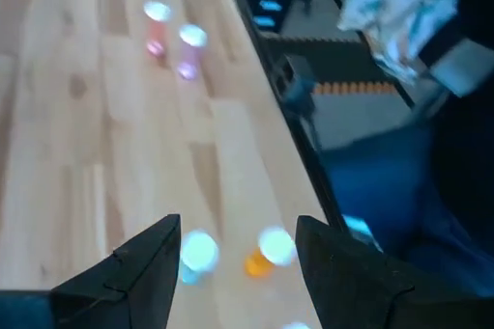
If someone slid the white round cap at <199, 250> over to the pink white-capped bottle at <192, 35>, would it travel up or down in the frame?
Up
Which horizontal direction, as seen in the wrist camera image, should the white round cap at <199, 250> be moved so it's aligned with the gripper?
Right
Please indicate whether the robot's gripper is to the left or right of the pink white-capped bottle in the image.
Right
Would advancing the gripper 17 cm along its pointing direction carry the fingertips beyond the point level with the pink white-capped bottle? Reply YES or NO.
NO
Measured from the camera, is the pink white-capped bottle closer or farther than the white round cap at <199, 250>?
Farther
